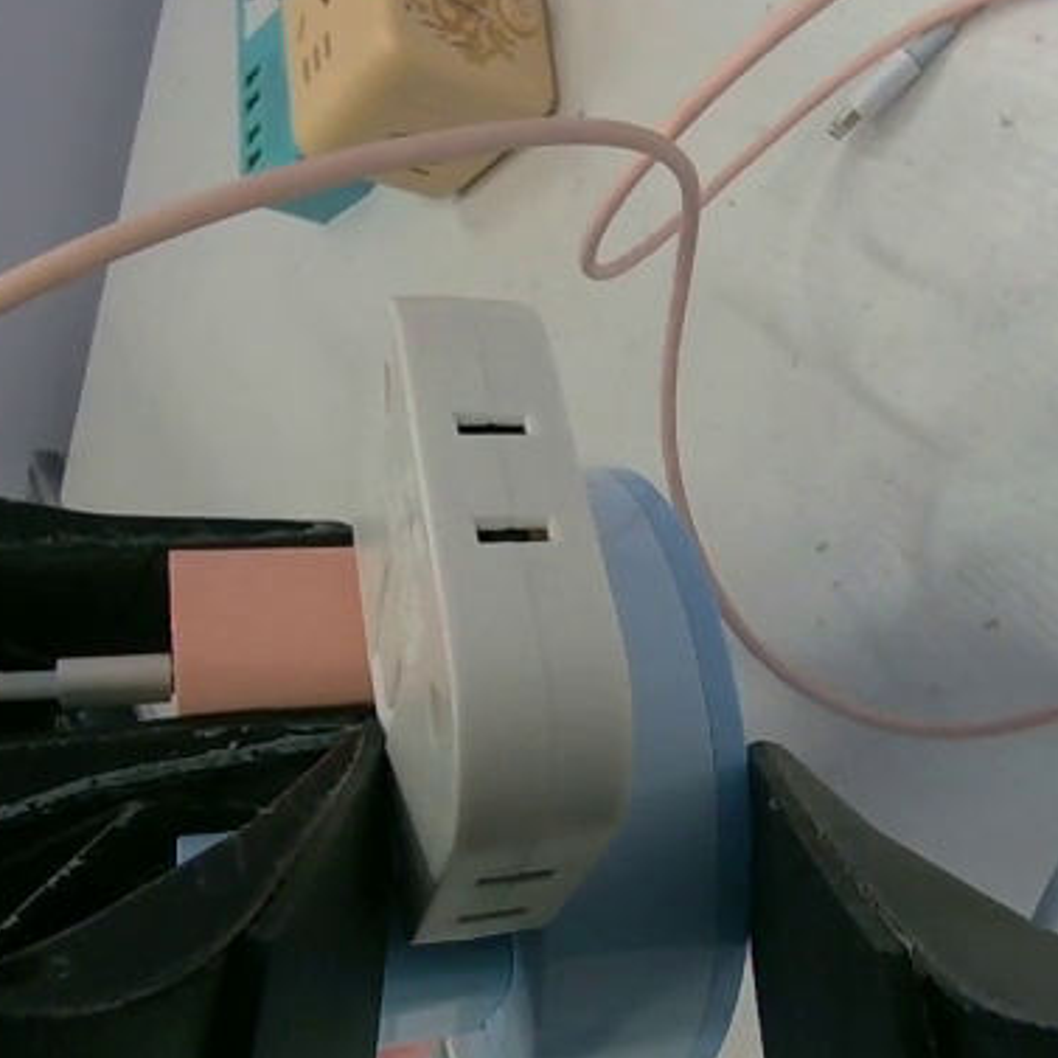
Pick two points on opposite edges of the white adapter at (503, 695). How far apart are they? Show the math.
Actual size ~ 6.8 cm
Edges: (436, 299), (542, 924)
Apparent size = sqrt((542 - 436)**2 + (924 - 299)**2) = 634 px
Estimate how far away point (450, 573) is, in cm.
10.0
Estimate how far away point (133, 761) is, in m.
0.151
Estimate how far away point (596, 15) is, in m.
0.303
